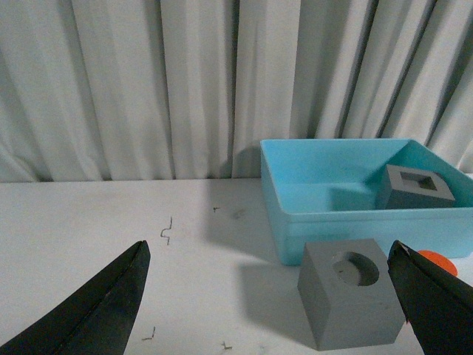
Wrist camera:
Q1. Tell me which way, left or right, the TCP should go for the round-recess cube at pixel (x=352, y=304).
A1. right

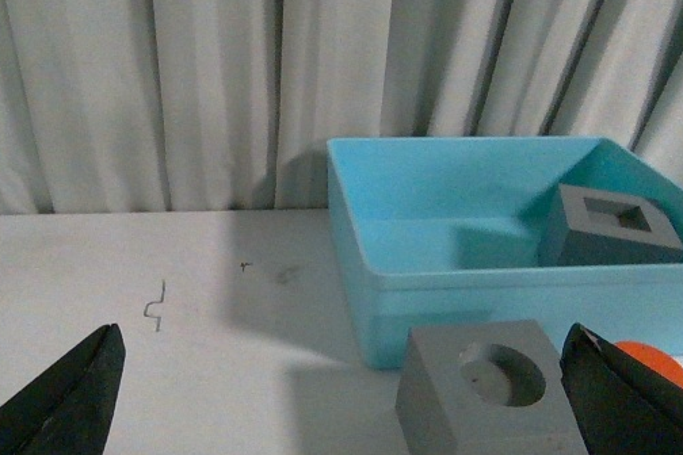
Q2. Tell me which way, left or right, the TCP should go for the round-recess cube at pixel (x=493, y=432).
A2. right

